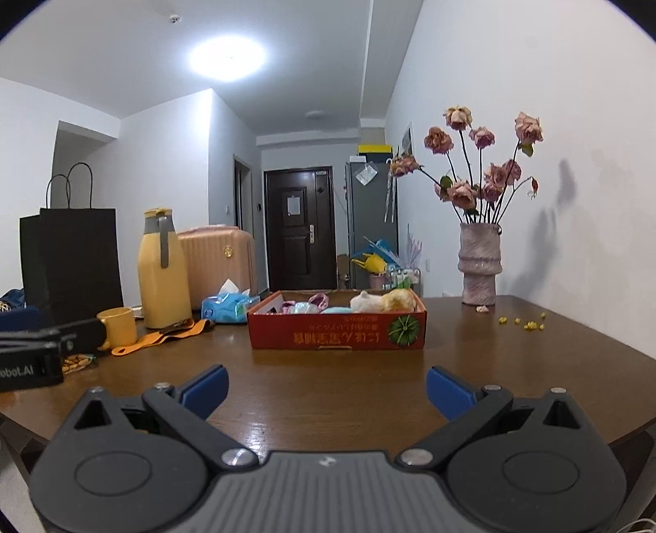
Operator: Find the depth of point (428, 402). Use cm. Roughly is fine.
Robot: 35 cm
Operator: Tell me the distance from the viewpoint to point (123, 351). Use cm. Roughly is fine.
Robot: 53 cm
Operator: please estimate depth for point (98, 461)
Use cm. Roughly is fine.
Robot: 4 cm
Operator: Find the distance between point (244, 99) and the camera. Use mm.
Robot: 3062 mm
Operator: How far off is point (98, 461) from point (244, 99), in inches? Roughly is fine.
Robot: 157 in
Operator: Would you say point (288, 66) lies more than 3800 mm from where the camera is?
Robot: no
